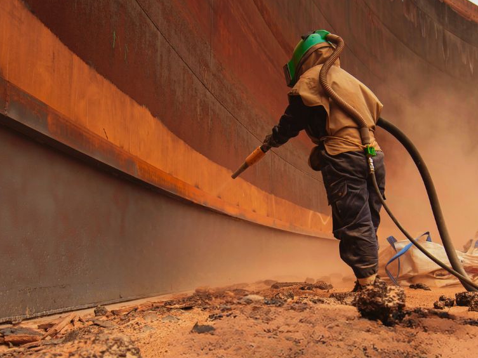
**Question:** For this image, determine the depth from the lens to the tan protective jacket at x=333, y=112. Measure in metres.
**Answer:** roughly 3.19 metres

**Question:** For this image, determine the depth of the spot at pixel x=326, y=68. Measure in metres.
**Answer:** roughly 3.17 metres

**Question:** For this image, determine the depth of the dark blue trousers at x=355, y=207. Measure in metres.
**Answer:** roughly 3.10 metres

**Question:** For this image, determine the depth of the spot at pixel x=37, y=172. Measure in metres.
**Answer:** roughly 2.56 metres

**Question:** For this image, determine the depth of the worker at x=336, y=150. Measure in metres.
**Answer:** roughly 3.15 metres

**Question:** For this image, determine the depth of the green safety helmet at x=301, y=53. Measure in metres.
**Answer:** roughly 3.39 metres

